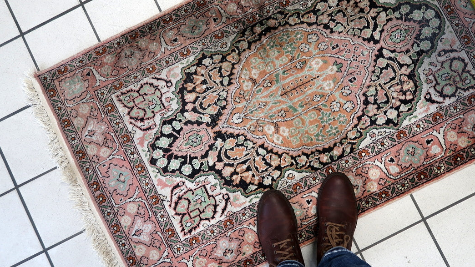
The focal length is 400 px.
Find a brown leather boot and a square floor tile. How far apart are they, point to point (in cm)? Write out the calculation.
Brown leather boot: pixel (336, 214), depth ≈ 106.7 cm
Square floor tile: pixel (473, 236), depth ≈ 109.3 cm
Offset across the image ≈ 38.4 cm
Depth offset = 109.3 − 106.7 = 2.6 cm
Straight-line distance = √(offset across the image² + depth offset²) = √(38.4² + 2.6²) = 38.5 cm
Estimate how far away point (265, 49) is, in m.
1.13
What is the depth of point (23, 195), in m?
1.13
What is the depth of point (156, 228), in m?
1.12
